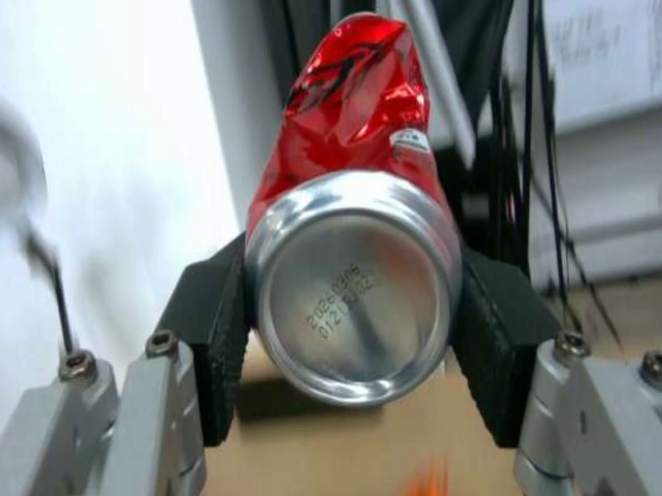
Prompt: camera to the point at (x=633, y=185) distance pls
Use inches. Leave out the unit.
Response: 87.9

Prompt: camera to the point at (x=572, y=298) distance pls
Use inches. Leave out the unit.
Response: 92.6

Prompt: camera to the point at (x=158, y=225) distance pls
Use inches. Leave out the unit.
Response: 28.3

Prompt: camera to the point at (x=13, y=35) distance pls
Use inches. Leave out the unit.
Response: 28.3

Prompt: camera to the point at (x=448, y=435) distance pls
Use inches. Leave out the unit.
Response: 21.4

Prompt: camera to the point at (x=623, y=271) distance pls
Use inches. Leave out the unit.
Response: 91.8

